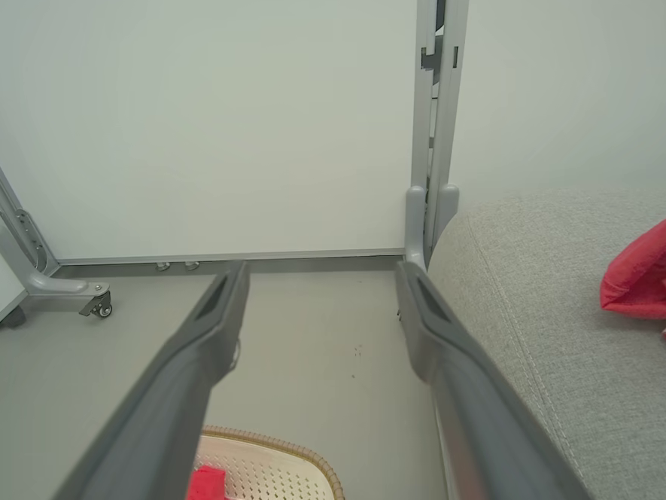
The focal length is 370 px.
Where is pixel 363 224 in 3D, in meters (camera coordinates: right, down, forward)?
(0.075, -0.060, 0.882)

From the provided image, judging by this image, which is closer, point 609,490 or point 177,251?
point 609,490

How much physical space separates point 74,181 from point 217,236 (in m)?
0.37

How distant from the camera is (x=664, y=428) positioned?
0.742 ft

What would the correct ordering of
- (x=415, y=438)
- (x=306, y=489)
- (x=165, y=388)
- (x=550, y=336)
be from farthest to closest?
(x=415, y=438), (x=306, y=489), (x=550, y=336), (x=165, y=388)

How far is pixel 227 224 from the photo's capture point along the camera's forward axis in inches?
35.45

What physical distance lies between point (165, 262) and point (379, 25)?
82.7cm

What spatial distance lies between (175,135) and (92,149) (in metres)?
0.21

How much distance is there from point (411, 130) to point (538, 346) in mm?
557

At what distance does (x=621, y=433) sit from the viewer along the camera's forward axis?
0.23 m

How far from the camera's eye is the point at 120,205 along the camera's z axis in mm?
884

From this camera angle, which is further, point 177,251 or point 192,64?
point 177,251

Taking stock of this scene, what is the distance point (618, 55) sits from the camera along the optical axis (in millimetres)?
660

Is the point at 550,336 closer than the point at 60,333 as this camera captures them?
Yes

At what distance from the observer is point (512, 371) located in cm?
31.3

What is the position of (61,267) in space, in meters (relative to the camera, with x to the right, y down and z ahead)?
(-0.802, 0.050, 1.016)

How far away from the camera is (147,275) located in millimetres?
1046

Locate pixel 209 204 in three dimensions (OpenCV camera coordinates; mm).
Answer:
(-297, -111, 873)

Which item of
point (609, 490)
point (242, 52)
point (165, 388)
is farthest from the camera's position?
point (242, 52)

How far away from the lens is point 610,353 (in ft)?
0.91

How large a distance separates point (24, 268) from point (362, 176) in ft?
2.82

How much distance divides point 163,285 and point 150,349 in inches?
9.80

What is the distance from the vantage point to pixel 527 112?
28.56 inches
